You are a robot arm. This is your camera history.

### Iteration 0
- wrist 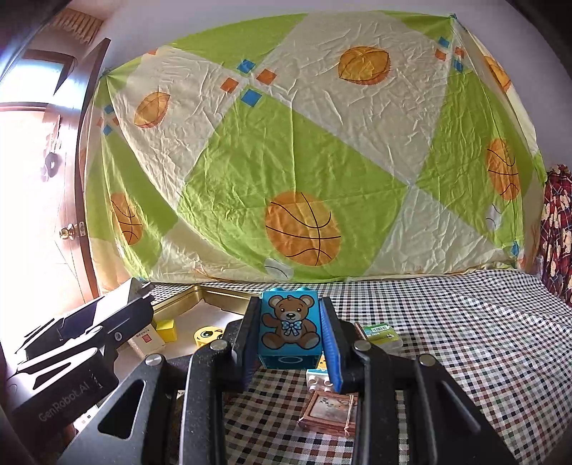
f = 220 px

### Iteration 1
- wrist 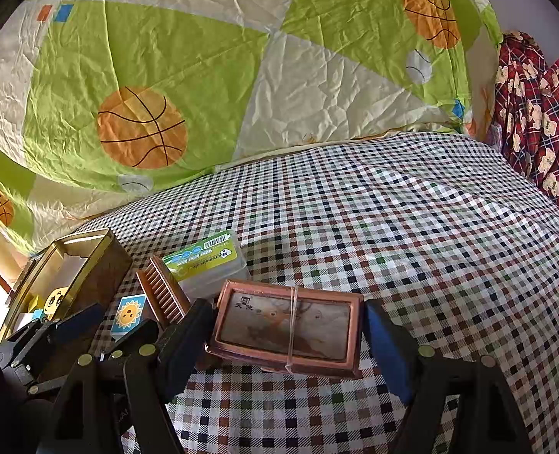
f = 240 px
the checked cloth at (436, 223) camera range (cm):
19.3
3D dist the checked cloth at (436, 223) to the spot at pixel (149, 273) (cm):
26.0
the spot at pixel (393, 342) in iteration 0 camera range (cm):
22.2
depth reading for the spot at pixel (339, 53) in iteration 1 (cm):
28.3
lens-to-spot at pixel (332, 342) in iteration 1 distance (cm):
9.3
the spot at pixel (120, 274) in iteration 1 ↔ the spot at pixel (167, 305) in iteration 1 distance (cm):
13.3
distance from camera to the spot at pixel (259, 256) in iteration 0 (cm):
49.0
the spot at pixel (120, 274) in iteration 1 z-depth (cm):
22.6
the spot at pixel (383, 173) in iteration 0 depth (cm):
39.5
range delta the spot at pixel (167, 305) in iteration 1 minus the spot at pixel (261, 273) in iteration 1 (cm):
-4.8
